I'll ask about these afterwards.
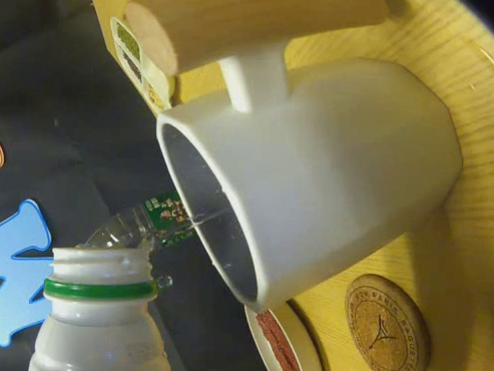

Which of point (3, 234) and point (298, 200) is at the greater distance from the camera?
point (3, 234)

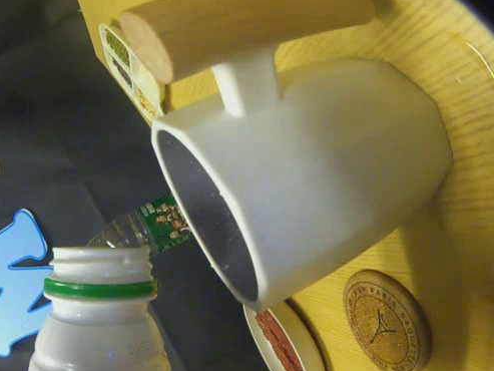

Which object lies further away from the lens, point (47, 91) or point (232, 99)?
point (47, 91)

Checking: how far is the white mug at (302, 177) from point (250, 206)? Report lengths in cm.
1.7

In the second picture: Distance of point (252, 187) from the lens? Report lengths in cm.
7.8

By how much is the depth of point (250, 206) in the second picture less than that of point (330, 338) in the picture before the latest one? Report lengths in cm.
18.8

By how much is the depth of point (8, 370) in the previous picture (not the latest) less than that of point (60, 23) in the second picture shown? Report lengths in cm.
34.6

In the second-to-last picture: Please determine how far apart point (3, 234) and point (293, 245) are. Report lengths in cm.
84.5

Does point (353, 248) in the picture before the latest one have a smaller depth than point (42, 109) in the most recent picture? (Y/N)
Y.

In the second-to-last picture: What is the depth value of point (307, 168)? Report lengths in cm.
8.0

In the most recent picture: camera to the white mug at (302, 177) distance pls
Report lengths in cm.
8.3

